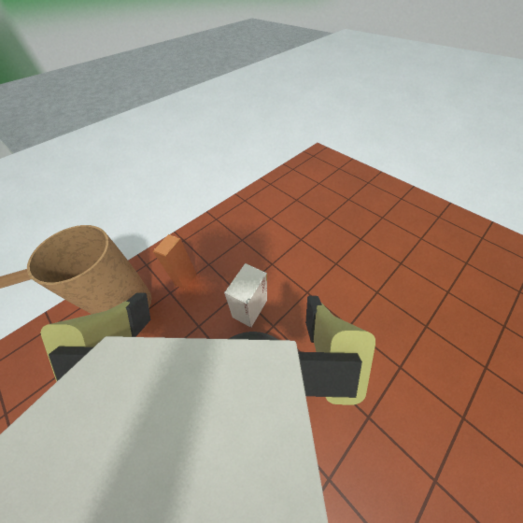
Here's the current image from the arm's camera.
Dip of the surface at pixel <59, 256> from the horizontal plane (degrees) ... 89 deg
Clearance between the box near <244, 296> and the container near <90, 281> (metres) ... 0.079 metres
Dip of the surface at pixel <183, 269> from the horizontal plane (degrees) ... 90 deg
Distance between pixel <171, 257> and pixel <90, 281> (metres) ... 0.059 metres
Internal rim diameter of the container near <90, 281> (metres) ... 0.048 metres
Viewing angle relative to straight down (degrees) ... 35 deg
